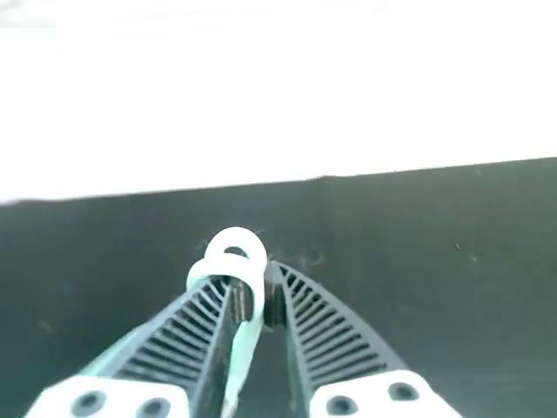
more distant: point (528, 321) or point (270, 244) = point (270, 244)
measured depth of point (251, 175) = 57.6cm
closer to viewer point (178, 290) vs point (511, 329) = point (511, 329)
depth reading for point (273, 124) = 52.8cm
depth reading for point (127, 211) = 54.5cm
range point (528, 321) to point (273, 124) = 36.5cm
